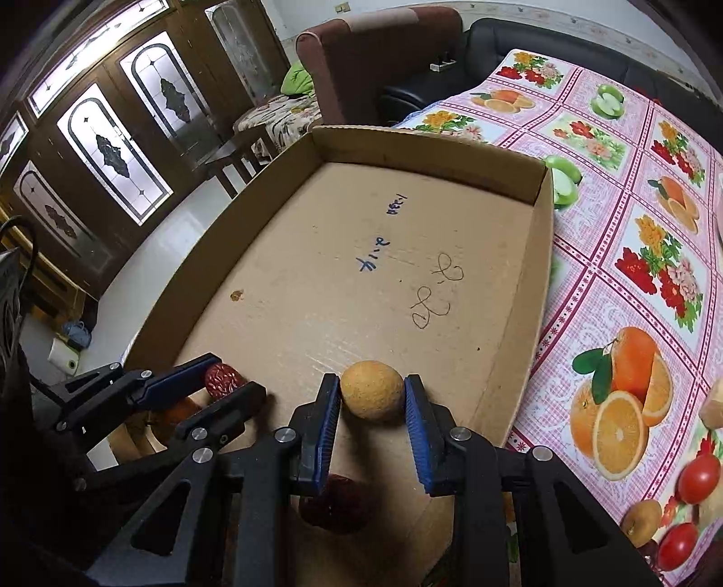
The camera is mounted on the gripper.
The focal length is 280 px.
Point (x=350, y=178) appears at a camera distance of 21.6 cm.
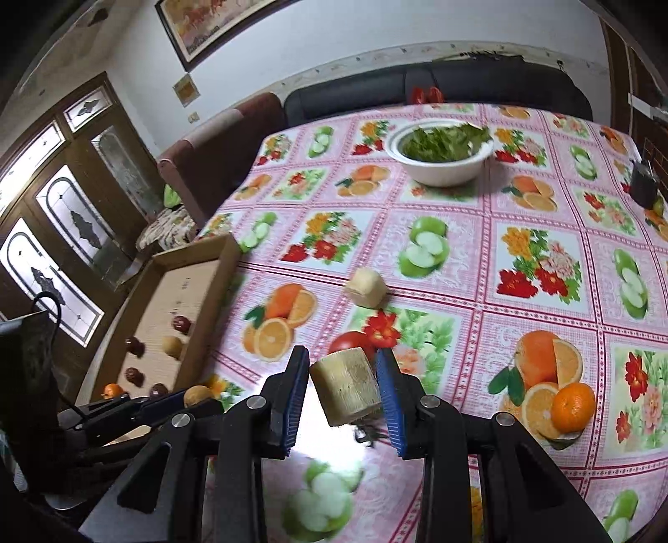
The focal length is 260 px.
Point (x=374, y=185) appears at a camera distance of 34.9 cm.
